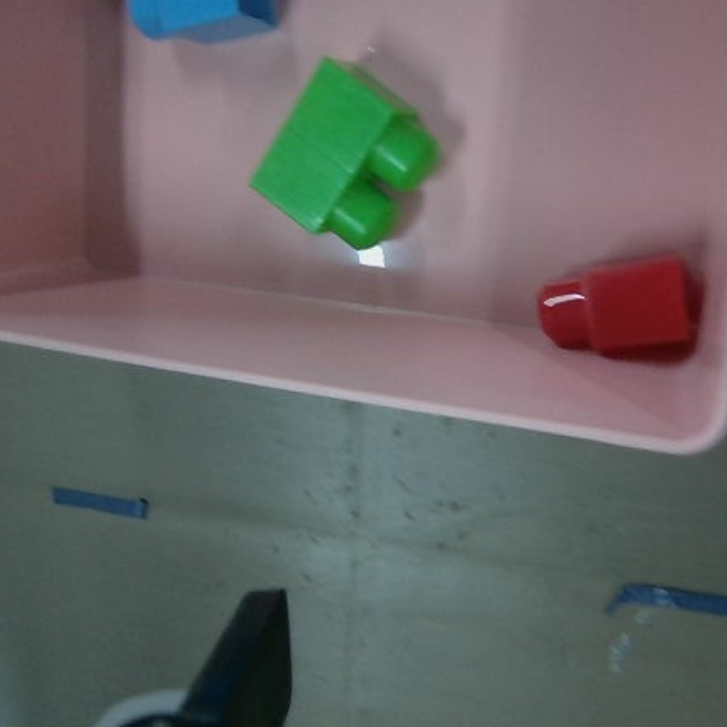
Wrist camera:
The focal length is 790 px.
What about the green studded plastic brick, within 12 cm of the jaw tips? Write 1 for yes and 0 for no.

0

